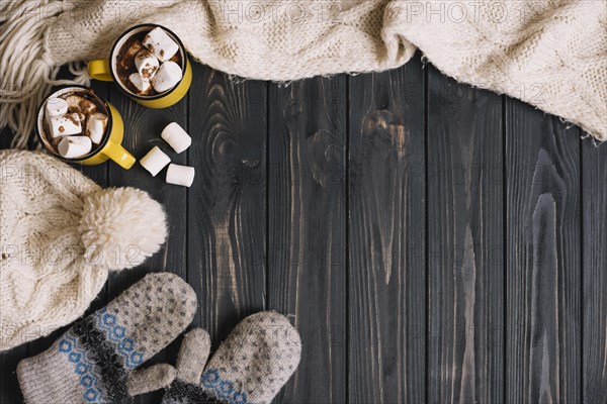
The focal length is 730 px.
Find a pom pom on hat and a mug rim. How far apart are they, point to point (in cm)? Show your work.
Pom pom on hat: at (121, 227), depth ≈ 78.1 cm
Mug rim: at (118, 80), depth ≈ 78.2 cm
Gap across the image ≈ 15.7 cm
Depth gap = 78.2 − 78.1 = 0.1 cm
Total distance = √(gap across the image² + depth gap²) = √(15.7² + 0.1²) = 15.7 cm
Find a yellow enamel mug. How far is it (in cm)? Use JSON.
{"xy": [146, 101], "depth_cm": 80.0}
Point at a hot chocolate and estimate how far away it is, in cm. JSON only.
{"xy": [74, 123], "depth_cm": 77.5}
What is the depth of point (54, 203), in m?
0.83
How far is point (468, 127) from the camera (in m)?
0.84
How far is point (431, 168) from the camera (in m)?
0.84
